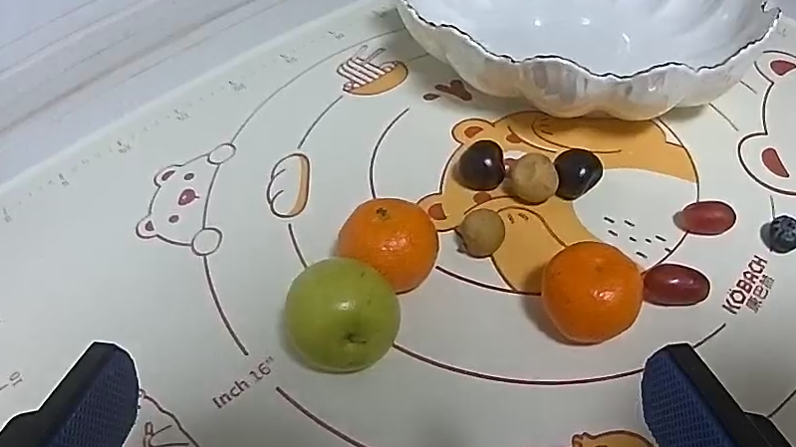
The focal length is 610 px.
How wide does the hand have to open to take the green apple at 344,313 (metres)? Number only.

0.047

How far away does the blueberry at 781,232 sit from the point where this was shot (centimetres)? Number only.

27.8

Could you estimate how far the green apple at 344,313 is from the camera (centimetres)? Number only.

23.9

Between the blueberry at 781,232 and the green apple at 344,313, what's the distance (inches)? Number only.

9.1

